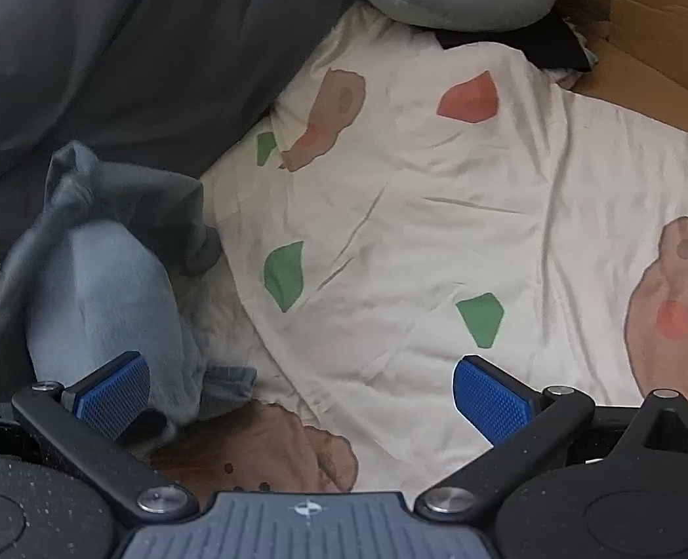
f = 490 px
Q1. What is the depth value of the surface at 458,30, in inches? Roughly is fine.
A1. From the lens, the surface at 458,30 is about 21 in away.

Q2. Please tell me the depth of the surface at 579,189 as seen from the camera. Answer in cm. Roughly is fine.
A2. The surface at 579,189 appears at a camera distance of 46 cm.

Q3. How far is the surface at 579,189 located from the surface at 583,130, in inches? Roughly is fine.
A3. The surface at 579,189 and the surface at 583,130 are 3 in apart.

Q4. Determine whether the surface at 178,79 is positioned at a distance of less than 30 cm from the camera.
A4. no

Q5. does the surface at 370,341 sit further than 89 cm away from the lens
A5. no

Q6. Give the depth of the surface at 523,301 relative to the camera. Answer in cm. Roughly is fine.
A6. From the viewpoint of this photo, the surface at 523,301 is 42 cm away.

